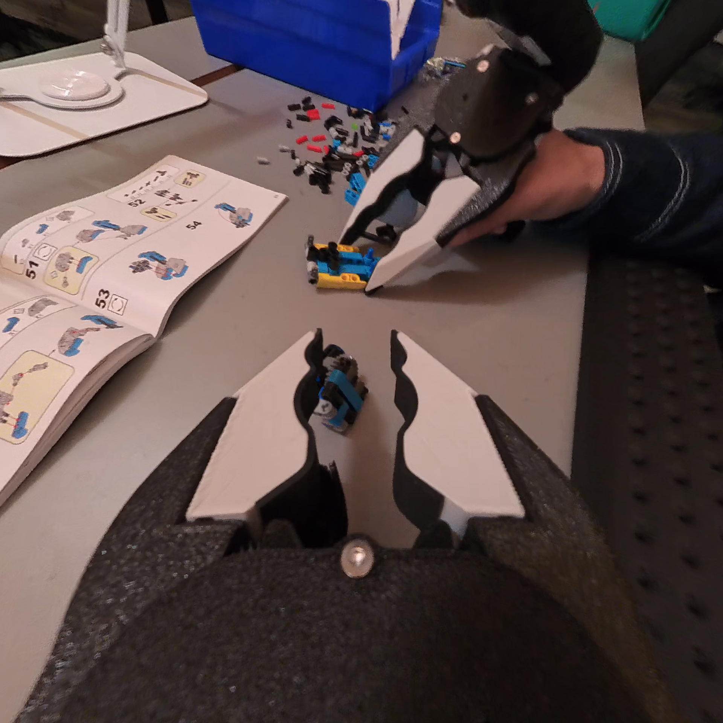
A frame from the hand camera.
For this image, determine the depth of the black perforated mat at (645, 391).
approx. 20.7 cm
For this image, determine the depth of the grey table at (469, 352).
approx. 22.9 cm
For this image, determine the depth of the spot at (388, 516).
approx. 16.5 cm
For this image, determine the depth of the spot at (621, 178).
approx. 24.7 cm
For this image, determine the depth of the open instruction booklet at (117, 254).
approx. 21.0 cm
